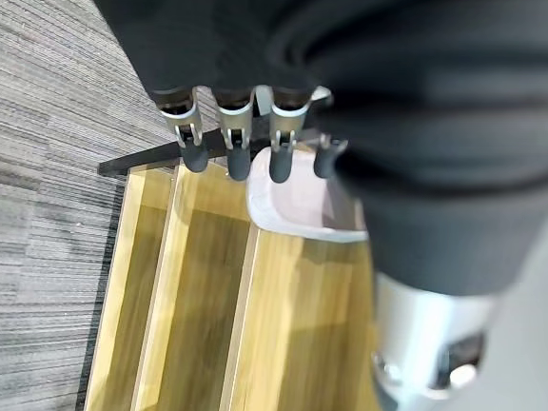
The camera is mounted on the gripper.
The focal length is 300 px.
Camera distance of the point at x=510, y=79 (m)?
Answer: Approx. 0.040 m.
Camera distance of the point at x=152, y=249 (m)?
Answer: Approx. 0.591 m.
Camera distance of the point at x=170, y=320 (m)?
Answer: Approx. 0.435 m.
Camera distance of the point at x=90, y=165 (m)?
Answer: Approx. 0.615 m.
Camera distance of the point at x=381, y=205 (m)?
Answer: Approx. 0.053 m.
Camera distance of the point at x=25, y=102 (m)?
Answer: Approx. 0.542 m.
